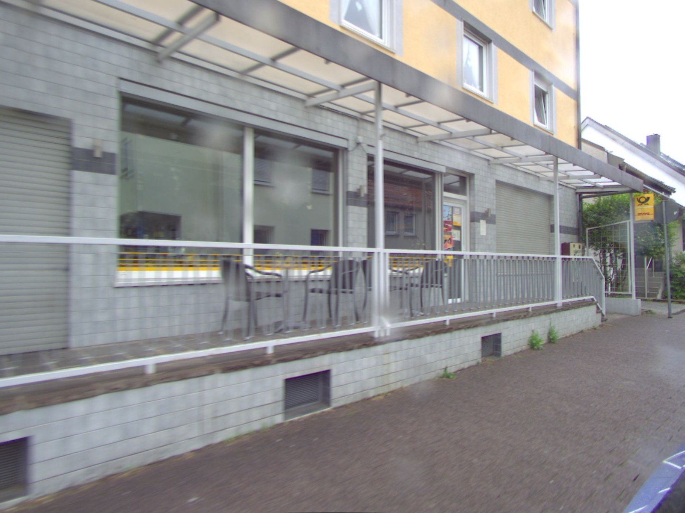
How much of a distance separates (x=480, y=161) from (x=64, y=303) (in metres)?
7.57

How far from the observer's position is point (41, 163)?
3.79 metres

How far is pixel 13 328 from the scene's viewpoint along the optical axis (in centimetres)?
364

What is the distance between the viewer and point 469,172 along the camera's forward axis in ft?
28.6

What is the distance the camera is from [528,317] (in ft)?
22.1

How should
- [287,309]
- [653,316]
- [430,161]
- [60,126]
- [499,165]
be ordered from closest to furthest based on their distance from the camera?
[60,126] < [287,309] < [430,161] < [499,165] < [653,316]

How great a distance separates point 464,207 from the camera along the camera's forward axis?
28.5ft

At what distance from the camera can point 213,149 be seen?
7.40 meters

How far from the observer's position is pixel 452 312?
6.50 metres

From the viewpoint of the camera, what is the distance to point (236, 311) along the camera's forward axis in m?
4.95

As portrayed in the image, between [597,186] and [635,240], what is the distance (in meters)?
1.69

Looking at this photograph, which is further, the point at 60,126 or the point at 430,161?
the point at 430,161

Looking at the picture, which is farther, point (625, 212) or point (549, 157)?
point (625, 212)

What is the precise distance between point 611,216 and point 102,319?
12.4 meters

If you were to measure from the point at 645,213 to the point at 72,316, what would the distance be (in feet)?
41.6

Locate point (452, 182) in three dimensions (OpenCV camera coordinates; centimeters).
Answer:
(237, -154, 921)

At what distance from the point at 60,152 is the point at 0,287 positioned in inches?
49.4

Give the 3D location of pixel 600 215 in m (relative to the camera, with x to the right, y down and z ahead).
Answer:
(7.18, -1.11, 11.95)

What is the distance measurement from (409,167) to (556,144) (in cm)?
592

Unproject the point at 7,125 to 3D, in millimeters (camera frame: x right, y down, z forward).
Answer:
(-2918, -1103, 3638)

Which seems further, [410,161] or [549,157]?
[549,157]

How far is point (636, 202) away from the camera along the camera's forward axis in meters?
11.2

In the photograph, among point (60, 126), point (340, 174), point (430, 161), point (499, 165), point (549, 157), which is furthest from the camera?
point (499, 165)
